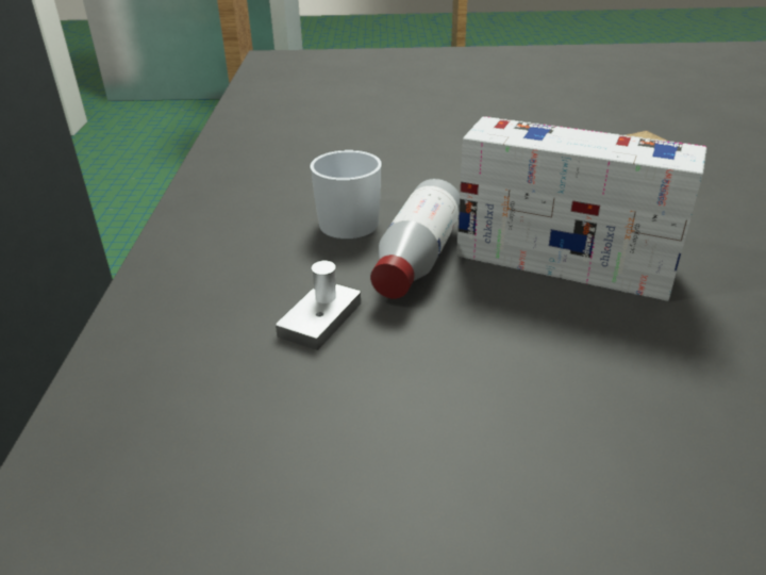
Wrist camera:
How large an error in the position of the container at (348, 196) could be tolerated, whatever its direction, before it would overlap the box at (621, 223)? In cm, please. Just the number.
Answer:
7.9
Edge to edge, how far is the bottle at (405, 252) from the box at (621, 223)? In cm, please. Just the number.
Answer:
0.7
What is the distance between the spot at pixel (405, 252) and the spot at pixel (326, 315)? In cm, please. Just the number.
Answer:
7.6
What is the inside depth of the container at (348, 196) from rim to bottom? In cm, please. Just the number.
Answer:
5.4
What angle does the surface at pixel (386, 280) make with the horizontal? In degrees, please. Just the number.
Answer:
90
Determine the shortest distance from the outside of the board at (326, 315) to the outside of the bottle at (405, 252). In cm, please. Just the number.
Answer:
1.0
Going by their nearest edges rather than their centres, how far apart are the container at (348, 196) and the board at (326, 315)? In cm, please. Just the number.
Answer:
8.3
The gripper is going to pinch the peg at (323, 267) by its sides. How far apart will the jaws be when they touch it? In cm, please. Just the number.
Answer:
1.6
